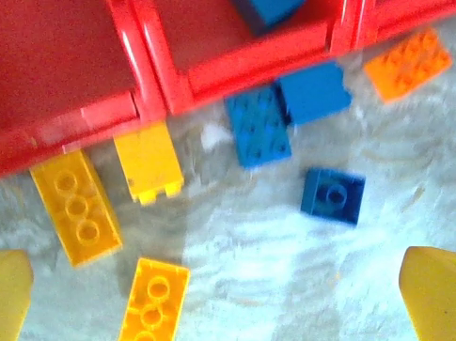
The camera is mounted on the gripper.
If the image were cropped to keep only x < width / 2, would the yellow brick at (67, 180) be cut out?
no

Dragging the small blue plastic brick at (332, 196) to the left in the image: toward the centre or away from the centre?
toward the centre

